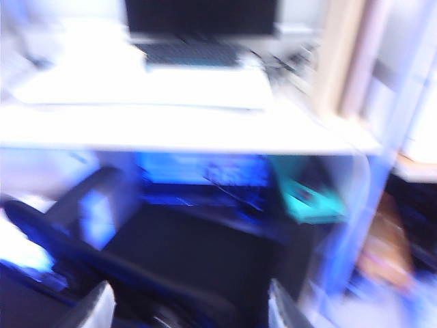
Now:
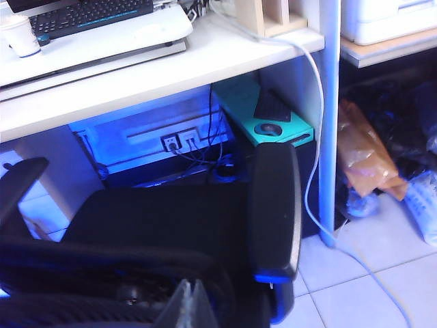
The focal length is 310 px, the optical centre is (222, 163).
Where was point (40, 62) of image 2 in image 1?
[141, 90]
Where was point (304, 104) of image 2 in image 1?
[346, 190]
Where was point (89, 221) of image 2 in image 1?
[135, 231]
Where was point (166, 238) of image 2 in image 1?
[195, 269]
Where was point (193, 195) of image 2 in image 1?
[227, 238]
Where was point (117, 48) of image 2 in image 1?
[205, 99]
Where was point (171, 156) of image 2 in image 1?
[209, 184]
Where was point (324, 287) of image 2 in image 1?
out of view
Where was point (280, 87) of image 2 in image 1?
[328, 162]
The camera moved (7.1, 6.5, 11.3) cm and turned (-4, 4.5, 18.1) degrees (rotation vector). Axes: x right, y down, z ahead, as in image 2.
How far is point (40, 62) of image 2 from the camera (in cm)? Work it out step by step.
Match in image 1: (141, 90)
Lens distortion: small
Without the rotation = (141, 90) rotated by (4, -4.5, -18.1) degrees = (90, 99)
Shift in x = 90 - 40 = 50 px
Pixels from centre = 90 - 222 = -132 px
Depth = (focal length × move right - pixels from centre × move ahead) / shift = (310 × 7.1 - (-132) × 11.3) / 50 = (2201 - (-1491.6)) / 50 = 3692.6 / 50 = 73.9 cm
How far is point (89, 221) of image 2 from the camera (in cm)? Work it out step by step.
Match in image 1: (135, 231)
Lens distortion: small
Without the rotation = (135, 231) rotated by (4, -4.5, -18.1) degrees = (133, 238)
Shift in x = 133 - 89 = 44 px
Pixels from centre = 133 - 222 = -89 px
Depth = (focal length × move right - pixels from centre × move ahead) / shift = (310 × 7.1 - (-89) × 11.3) / 44 = (2201 - (-1005.7)) / 44 = 3206.7 / 44 = 72.9 cm
